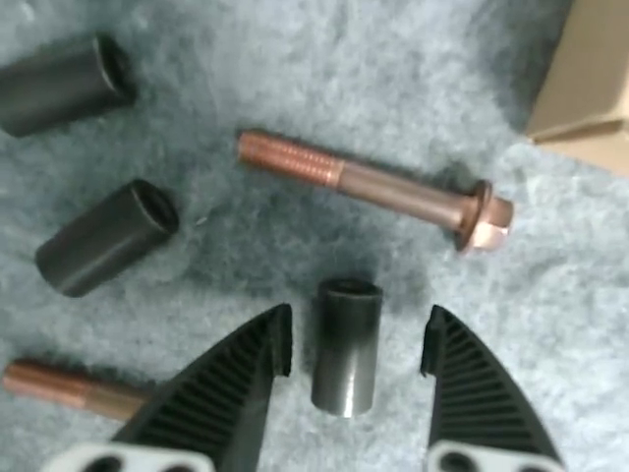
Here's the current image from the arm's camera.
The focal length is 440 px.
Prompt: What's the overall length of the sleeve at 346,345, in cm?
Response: approximately 3.6 centimetres

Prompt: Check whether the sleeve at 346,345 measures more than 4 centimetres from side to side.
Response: no

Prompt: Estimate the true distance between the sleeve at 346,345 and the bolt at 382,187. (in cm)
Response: approximately 4.2 centimetres

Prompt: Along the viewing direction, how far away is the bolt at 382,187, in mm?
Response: approximately 114 millimetres

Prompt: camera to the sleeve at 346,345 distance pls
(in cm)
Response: approximately 11.5 centimetres

